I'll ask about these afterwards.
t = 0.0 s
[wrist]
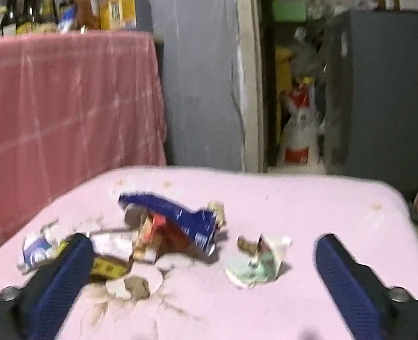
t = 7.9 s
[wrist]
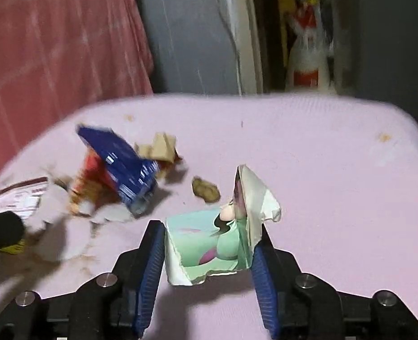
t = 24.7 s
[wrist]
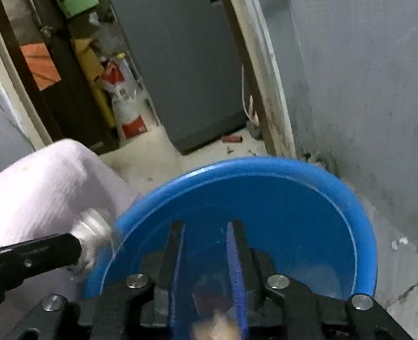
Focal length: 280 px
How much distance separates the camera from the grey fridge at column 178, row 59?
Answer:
1.035 m
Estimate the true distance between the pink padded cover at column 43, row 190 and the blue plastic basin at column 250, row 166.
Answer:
0.229 m
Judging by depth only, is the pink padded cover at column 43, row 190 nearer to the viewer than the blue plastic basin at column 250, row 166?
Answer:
yes
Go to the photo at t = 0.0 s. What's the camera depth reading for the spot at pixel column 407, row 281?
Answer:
0.171 m
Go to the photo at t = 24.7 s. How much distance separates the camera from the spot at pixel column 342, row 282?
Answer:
0.198 m
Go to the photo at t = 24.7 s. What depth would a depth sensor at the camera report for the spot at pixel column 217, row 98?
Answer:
1.162 m
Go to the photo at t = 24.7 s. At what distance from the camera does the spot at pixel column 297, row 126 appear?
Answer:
0.884 m
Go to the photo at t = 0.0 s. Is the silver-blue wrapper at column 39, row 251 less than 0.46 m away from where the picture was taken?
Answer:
yes
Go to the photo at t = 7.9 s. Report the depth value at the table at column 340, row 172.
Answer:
0.185 m
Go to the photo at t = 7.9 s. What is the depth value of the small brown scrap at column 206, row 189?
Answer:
0.198 m
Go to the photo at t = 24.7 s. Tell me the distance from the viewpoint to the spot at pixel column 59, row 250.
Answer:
0.135 m
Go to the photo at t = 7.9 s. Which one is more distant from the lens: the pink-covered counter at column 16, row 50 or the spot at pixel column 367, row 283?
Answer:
the pink-covered counter at column 16, row 50
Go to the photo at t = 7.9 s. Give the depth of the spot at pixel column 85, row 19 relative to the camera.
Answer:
0.410 m
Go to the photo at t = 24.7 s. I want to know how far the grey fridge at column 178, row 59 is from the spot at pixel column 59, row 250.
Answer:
1.022 m
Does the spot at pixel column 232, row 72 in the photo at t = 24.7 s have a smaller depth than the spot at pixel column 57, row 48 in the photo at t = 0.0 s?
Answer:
no
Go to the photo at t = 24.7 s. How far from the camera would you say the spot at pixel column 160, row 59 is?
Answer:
1.014 m
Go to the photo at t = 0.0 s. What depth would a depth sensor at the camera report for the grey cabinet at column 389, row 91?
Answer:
0.878 m
